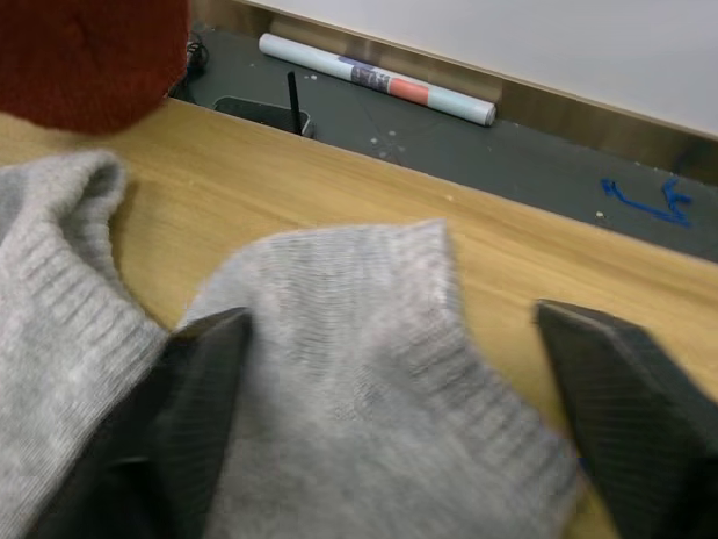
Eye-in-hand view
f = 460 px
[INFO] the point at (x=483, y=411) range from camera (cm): 9.1
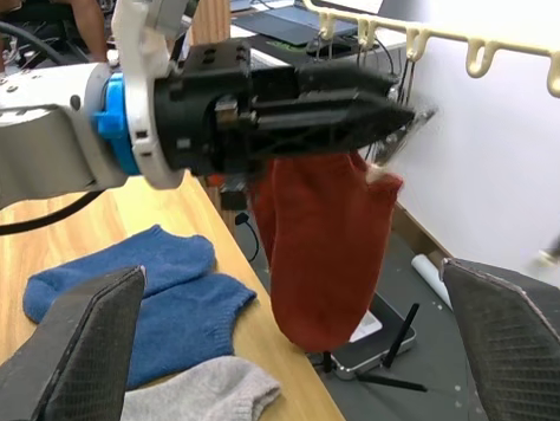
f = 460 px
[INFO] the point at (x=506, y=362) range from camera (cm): 8.1
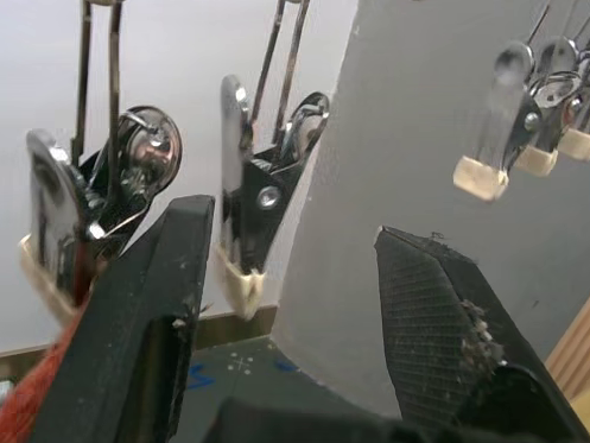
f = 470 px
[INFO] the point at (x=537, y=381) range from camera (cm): 6.6
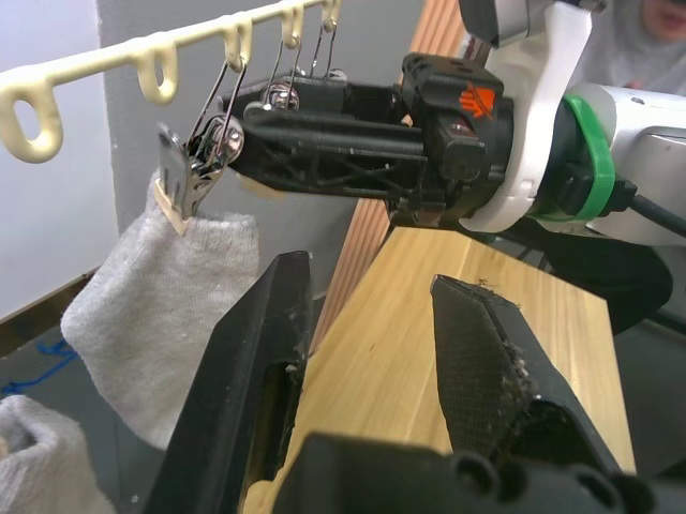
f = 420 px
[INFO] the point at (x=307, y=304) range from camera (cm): 7.7
